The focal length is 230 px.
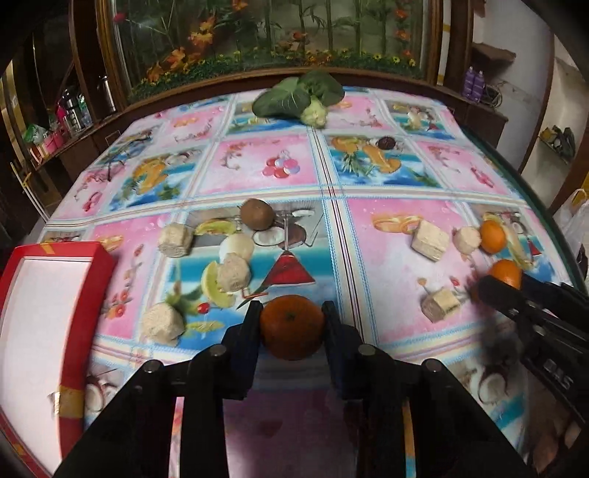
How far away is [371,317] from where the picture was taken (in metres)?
0.131

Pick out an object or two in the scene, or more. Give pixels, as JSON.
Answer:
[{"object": "red tray", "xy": [55, 331]}]

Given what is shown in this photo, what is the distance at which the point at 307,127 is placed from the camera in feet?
0.993

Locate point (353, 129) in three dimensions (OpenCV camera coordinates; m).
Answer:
(0.093, -0.179, 0.298)

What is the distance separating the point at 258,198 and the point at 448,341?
0.629 feet

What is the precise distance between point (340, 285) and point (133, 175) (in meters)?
0.317

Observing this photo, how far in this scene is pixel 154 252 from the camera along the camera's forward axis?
17.0 cm

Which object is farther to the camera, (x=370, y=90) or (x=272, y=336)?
(x=370, y=90)

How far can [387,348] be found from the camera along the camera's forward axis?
0.387 ft

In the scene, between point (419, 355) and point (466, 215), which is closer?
point (419, 355)

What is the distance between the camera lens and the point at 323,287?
0.477 feet

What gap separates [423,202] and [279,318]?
7.14 inches

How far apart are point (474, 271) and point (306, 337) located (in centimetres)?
15.4

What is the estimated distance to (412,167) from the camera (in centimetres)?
23.3

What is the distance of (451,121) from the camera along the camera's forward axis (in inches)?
13.28

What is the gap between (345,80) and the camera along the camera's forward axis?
2.873ft

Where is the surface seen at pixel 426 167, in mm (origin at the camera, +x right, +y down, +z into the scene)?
(169, -103, 236)

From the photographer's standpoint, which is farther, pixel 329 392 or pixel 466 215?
pixel 466 215
